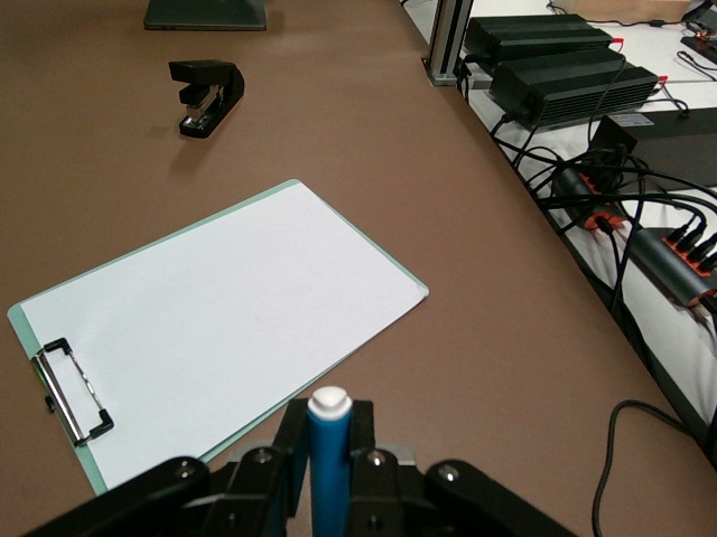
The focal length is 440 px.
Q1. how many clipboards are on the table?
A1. just one

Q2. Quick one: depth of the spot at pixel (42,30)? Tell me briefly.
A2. The spot at pixel (42,30) sits 719 mm from the camera.

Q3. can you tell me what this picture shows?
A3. a gripper holds a blue marker with a white end over a brown table with a clipboard of white paper and a black stapler, with black electronics and cables off to the right.

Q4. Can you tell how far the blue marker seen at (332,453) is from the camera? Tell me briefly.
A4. The blue marker seen at (332,453) is at a depth of 141 mm.

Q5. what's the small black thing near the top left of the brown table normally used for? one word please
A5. stapling

